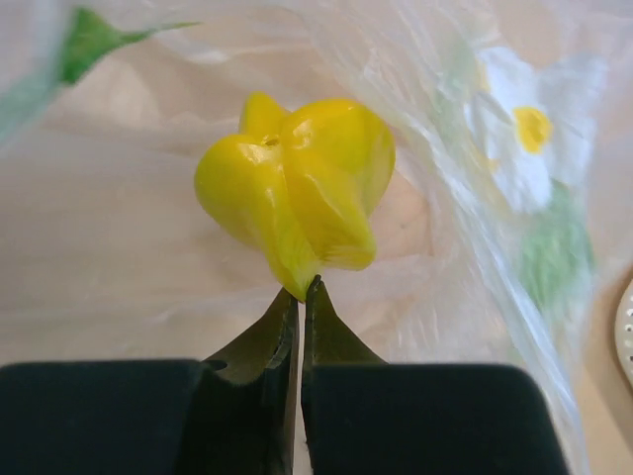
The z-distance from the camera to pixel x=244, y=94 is 207 mm.
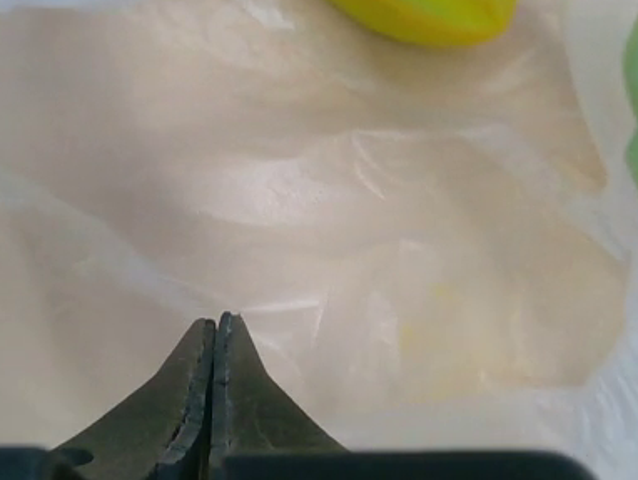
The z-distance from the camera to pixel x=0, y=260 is 225 mm.
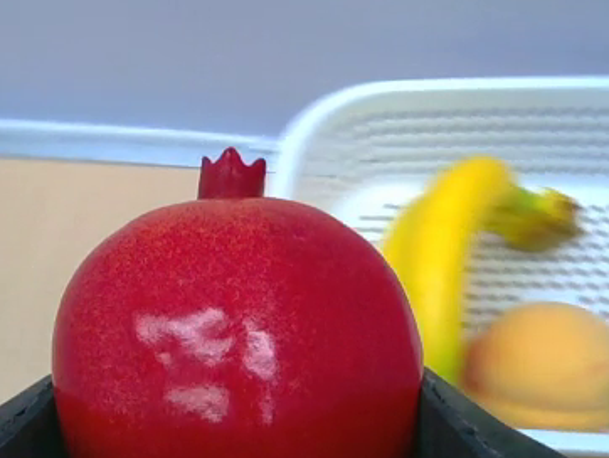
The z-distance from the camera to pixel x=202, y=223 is 123 mm.
